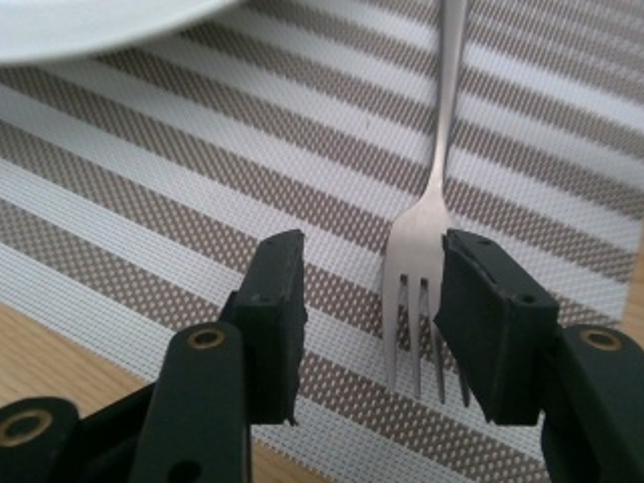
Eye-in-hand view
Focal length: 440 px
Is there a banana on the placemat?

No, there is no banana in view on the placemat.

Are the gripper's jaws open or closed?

Open

does the striped placemat at (159, 192) sit closer to the lens than the fork at (427, 242) does
(yes/no)

No

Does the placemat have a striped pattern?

Yes, it does.

Of the spot at (101, 75) and the white plate at (39, 23), which one is farther from the camera?

The spot at (101, 75)

I'm wondering how far the spot at (337, 254) is from the fork at (427, 242).

28 millimeters

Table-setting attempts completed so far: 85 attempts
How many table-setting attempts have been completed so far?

85 attempts

